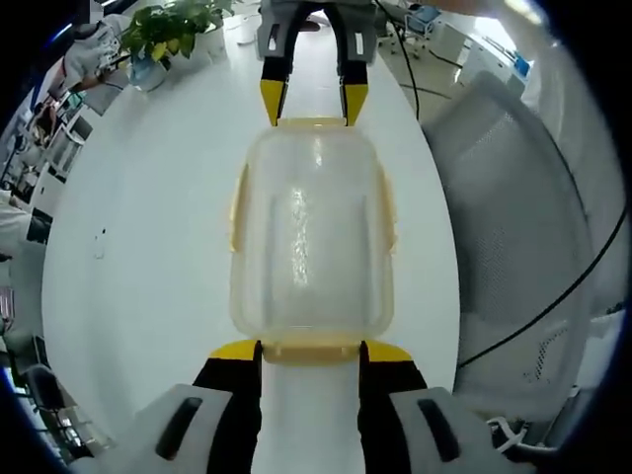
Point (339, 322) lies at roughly 6.6 inches from the camera.
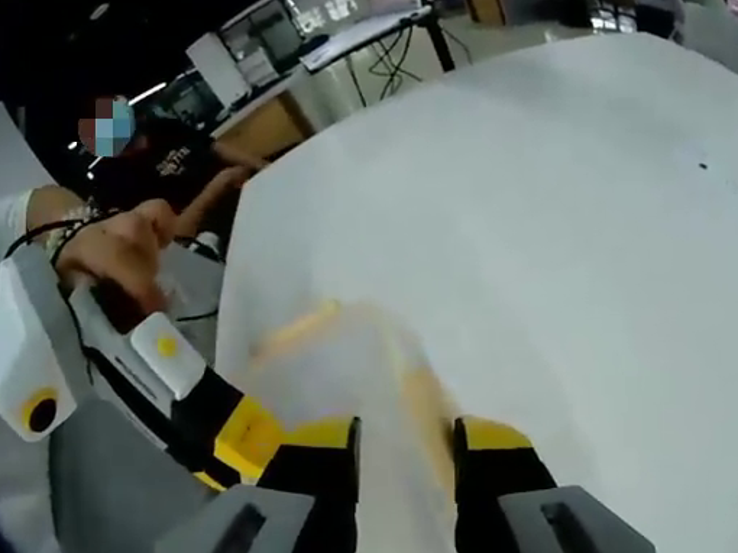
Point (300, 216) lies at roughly 15.4 inches from the camera.
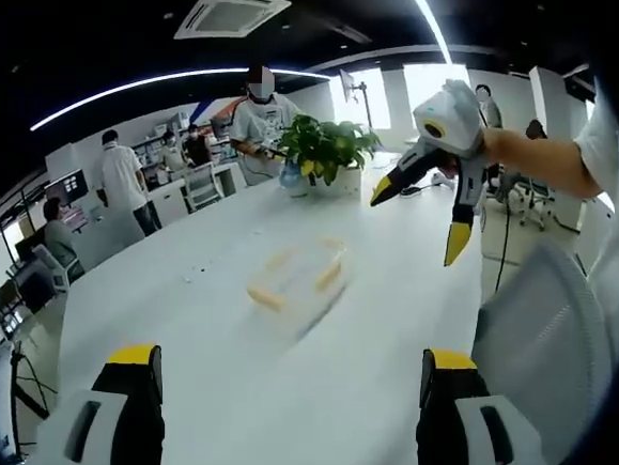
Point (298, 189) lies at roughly 37.3 inches from the camera.
